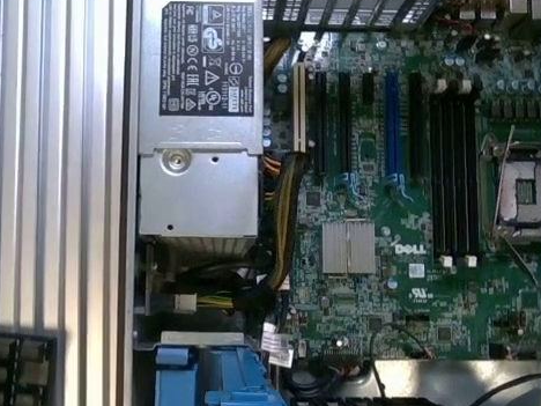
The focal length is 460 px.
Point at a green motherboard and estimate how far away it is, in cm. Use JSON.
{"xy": [498, 294], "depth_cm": 38.5}
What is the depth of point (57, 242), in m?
0.41
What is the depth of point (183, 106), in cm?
24.2
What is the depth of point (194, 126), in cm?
24.1
